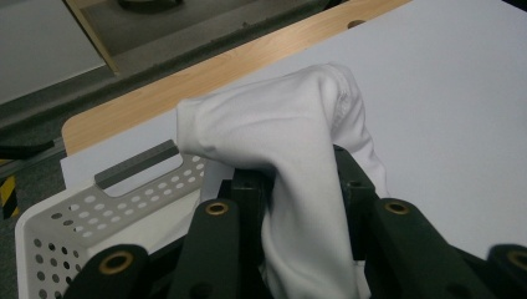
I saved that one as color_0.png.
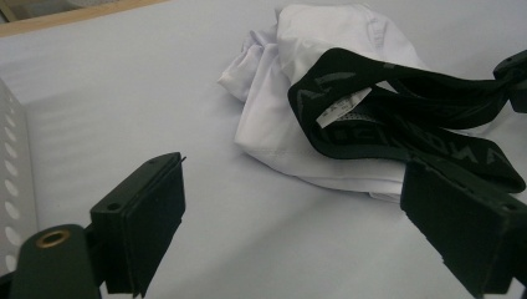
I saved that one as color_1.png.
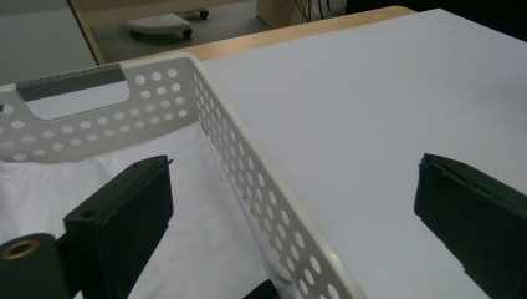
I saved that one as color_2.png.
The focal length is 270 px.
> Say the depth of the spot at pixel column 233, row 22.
198.7 centimetres
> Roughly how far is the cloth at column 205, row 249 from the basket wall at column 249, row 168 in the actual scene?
7.3 centimetres
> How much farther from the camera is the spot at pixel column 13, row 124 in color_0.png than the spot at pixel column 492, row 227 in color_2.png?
110.4 centimetres
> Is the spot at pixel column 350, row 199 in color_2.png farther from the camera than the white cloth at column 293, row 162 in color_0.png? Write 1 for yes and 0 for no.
1
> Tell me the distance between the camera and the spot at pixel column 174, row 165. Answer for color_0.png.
34.6 centimetres
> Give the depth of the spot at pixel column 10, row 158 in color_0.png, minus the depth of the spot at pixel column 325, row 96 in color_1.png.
89.6 centimetres
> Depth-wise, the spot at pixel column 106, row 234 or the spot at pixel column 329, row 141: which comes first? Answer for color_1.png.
the spot at pixel column 106, row 234
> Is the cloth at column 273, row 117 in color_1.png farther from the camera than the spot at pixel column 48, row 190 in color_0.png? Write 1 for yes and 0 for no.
0
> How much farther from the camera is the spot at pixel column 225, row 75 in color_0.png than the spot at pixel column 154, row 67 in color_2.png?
21.3 centimetres
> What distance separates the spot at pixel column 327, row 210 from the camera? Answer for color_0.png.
7.5 centimetres
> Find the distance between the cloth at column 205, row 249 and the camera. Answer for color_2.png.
20.5 centimetres
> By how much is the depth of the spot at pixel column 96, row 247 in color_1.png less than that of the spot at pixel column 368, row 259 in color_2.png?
14.6 centimetres
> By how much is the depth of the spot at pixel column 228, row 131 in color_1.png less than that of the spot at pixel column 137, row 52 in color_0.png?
124.7 centimetres
